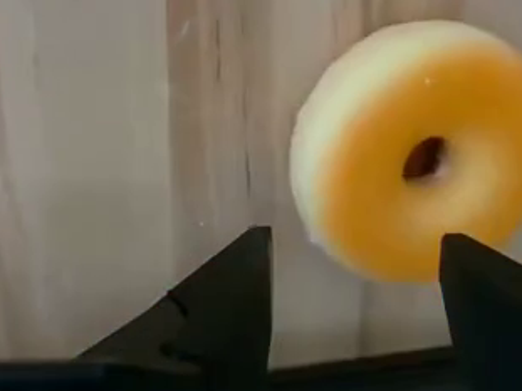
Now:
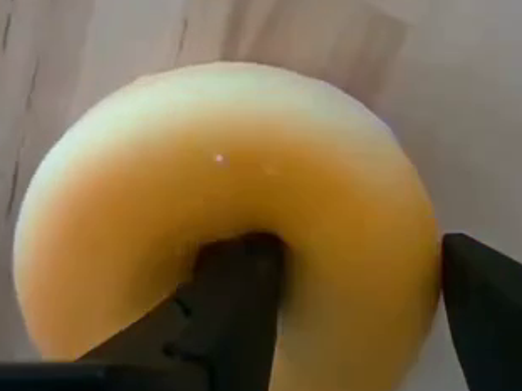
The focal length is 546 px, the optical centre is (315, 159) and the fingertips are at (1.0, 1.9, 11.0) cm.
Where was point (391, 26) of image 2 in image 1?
out of view
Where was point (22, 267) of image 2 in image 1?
[322, 204]
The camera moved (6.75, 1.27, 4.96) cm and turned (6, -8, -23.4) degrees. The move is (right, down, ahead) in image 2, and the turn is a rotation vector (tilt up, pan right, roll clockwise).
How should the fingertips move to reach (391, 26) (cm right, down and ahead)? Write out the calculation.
Same point in image 1: out of view, so can't triangulate
Depth by eye: about 11.1 cm
Right of the camera = (x - centre x) * depth / focal length = (391 - 315) * 11.1 / 546 = 1.5 cm
Down from the camera = (y - centre y) * depth / focal length = (26 - 159) * 11.1 / 546 = -2.7 cm
From the fingertips = (right, down, depth) - fingertips = (1.5, -2.7, 11.1) - (1.0, 1.9, 11.0) = (0.5, -4.6, 0.1) cm
Would closing now pinch that exact spot? no
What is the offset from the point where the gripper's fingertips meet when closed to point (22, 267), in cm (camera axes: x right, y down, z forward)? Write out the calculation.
Same point in image 1: (322, 204)
Lens distortion: small
Corrected for the turn = (322, 204) rotated by (-6, 8, 23.4) degrees = (367, 276)
Parallax in x = 367 - 22 = 345 px
Pixels from centre = 367 - 315 = 52 px
Depth = (focal length * move right - pixels from centre * move ahead) / parallax = (546 * 6.75 - 52 * 4.96) / 345 = (3685.5 - 257.92) / 345 = 3427.58 / 345 = 9.9 cm
Right of the camera = (x - centre x) * depth / focal length = (22 - 315) * 9.9 / 546 = -5.3 cm
Down from the camera = (y - centre y) * depth / focal length = (267 - 159) * 9.9 / 546 = 2.0 cm
From the fingertips = (right, down, depth) - fingertips = (-5.3, 2.0, 9.9) - (1.0, 1.9, 11.0) = (-6.3, 0.1, -1.1) cm
Would closing now pinch that exact spot? no
